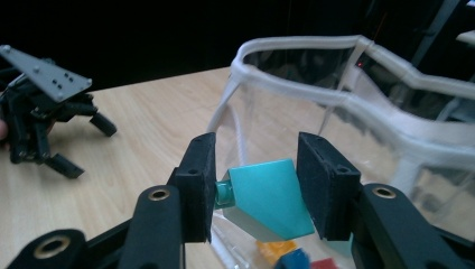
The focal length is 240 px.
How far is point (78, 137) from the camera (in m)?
0.39
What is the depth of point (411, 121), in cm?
28.5
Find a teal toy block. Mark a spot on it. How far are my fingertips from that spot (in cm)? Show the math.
Where the fingertips would meet: pixel (256, 148), depth ≈ 11.2 cm
Teal toy block: pixel (259, 200), depth ≈ 9.5 cm
Forward = object depth - fingertip depth = 9.5 - 11.2 = -1.7 cm
Right of the fingertips ≈ 0.0 cm
Down from the fingertips ≈ 1.9 cm
Total distance = √(forward² + right² + down²) = √((-1.7)² + 0.0² + 1.9²) = 2.5 cm
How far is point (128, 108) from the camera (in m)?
0.47
